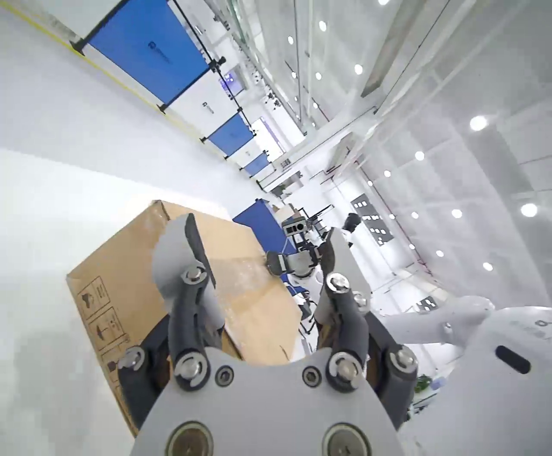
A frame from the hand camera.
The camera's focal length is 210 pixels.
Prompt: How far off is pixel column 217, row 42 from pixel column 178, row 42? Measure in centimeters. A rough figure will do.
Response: approx. 537 cm

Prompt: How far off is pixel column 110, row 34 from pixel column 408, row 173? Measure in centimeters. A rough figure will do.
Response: approx. 819 cm

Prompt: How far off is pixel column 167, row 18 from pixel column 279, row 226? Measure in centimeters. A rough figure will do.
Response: approx. 291 cm

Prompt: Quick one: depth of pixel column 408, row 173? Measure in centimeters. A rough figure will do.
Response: approx. 694 cm

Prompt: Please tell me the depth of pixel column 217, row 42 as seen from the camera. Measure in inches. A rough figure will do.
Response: approx. 251 in

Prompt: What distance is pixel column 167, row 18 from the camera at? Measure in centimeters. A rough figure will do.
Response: approx. 220 cm

